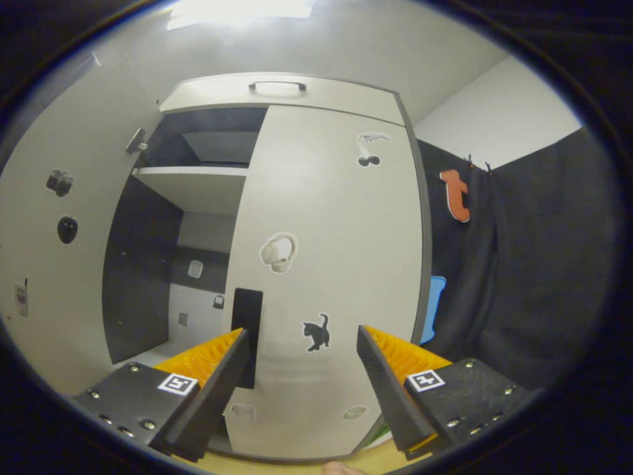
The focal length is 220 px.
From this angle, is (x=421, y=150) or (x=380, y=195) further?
(x=421, y=150)

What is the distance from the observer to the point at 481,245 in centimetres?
73.2

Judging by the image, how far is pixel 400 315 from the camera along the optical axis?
0.248m

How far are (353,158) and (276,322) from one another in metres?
0.268

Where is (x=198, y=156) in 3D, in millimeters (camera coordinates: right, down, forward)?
(-345, -279, 512)

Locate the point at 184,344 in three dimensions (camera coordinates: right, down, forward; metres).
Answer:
(-0.365, 0.341, 0.438)

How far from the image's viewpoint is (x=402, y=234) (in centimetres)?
27.1

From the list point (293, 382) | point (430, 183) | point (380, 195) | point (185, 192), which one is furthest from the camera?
point (430, 183)

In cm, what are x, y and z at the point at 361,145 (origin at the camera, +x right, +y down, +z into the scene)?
(7.1, -16.1, 29.4)

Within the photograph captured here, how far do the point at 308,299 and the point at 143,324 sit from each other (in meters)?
0.442

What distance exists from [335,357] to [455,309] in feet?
2.401

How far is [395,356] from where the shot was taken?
98mm

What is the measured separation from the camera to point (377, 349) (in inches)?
4.32

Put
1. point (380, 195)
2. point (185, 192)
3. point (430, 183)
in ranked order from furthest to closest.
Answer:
point (430, 183)
point (185, 192)
point (380, 195)

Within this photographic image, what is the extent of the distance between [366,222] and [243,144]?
38.6 cm

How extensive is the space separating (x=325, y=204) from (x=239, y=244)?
117 mm

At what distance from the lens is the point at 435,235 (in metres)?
0.708

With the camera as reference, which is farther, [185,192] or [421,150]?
[421,150]

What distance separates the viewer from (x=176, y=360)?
0.080 meters

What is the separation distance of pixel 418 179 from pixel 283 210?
0.221 m

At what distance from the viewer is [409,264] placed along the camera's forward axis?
0.264 metres

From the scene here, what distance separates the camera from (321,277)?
0.780 ft
